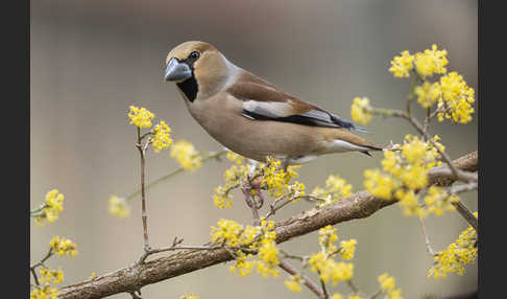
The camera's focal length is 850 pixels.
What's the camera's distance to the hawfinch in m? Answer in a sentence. The estimated depth of the hawfinch from the camera is 0.667 metres.
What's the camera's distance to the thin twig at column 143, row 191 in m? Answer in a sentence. The estimated depth of the thin twig at column 143, row 191 from the camera is 0.528 metres.
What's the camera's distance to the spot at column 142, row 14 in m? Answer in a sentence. The estimated depth of the spot at column 142, row 14 from the camera is 0.864 metres.
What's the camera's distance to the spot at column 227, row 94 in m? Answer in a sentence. The estimated depth of the spot at column 227, row 94 from the camera is 0.670 metres.
